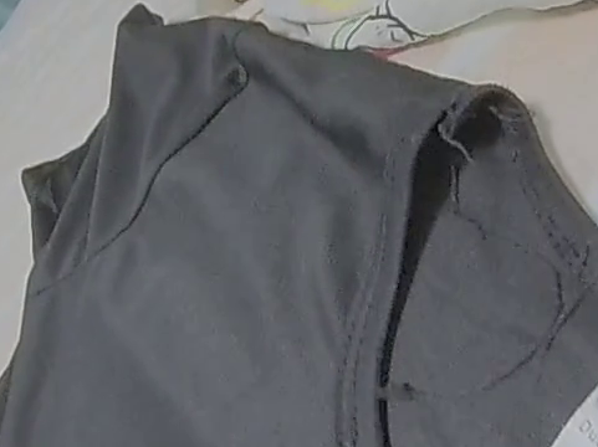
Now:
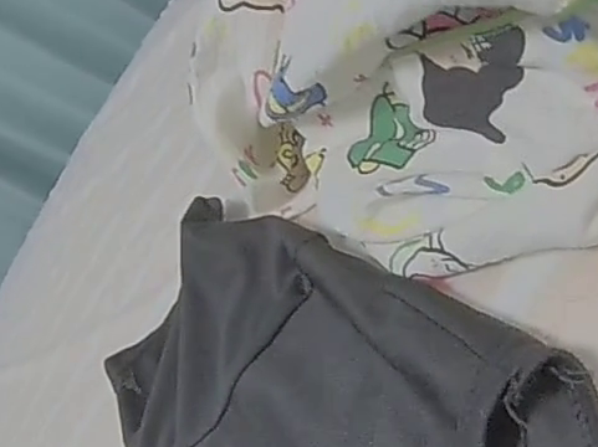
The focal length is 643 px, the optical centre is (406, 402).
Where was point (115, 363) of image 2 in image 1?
[32, 174]
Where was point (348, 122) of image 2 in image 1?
out of view
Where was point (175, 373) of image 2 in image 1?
[94, 177]
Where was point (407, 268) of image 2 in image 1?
[350, 42]
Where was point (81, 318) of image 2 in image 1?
[6, 157]
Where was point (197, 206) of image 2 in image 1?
[135, 12]
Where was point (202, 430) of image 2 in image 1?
[116, 227]
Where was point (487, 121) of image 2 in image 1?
out of view
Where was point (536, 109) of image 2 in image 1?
out of view
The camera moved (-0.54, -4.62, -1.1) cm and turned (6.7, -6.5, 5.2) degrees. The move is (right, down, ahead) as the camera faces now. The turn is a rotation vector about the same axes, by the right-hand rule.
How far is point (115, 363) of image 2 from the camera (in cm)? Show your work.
In image 1: (32, 174)
Lens distortion: too large to triangulate
Depth by eye ~ 35.2 cm
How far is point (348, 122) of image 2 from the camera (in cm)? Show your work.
In image 1: out of view, so can't triangulate
Depth by eye ~ 25.5 cm
